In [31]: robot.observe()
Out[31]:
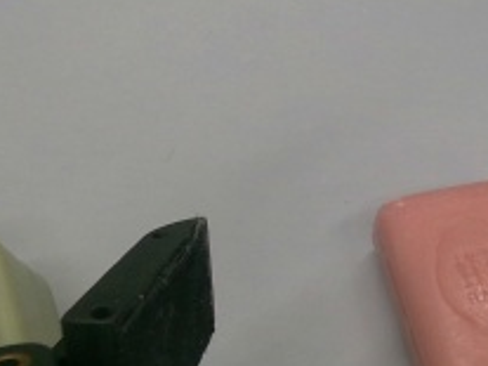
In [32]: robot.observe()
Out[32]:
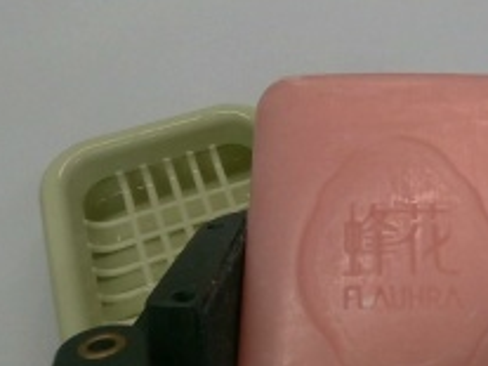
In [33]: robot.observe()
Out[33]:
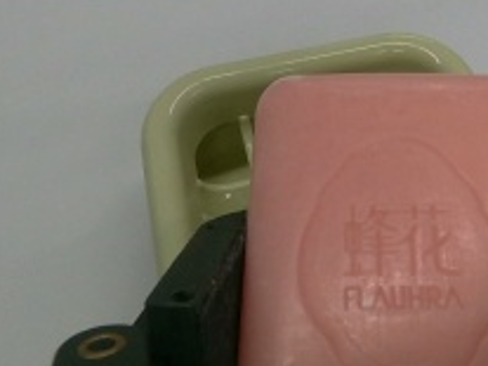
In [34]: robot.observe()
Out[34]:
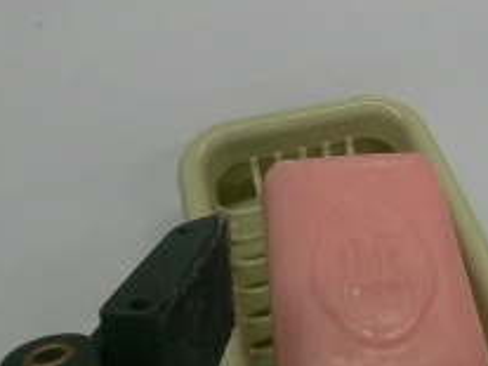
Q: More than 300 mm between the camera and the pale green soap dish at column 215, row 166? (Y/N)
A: N
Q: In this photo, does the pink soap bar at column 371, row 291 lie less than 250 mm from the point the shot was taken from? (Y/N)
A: Y
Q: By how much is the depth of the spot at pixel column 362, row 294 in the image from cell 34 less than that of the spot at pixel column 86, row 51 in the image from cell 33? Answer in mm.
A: 65
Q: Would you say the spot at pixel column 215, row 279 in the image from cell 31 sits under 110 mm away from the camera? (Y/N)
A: N
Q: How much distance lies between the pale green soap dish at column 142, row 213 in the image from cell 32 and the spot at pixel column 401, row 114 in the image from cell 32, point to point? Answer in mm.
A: 134
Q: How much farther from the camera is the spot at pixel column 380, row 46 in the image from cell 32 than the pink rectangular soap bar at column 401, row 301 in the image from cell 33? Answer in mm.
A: 192
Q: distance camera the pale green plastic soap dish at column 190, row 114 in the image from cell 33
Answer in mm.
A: 131
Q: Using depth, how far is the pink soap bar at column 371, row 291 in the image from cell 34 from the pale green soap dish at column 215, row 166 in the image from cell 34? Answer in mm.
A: 73
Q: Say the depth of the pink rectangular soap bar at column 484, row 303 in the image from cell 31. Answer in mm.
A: 142
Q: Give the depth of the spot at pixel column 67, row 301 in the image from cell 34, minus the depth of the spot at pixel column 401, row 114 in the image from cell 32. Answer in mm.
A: 104
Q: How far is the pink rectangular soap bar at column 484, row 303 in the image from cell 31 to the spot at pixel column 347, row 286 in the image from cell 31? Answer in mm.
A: 53
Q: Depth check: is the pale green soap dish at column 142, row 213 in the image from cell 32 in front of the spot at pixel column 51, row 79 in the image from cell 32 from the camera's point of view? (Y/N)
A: Y
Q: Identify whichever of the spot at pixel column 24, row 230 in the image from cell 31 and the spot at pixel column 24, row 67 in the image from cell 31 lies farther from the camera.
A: spot at pixel column 24, row 67 in the image from cell 31
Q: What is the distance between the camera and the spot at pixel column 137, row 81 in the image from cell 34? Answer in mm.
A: 237
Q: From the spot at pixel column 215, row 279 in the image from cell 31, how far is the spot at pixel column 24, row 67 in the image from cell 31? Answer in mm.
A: 166
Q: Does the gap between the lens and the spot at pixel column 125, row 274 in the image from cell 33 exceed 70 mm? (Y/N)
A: Y
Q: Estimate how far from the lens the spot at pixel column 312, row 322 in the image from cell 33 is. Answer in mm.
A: 67
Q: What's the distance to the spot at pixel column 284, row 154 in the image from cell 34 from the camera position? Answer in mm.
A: 180
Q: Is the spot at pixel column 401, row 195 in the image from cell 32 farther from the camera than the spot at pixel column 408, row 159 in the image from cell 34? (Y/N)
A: N
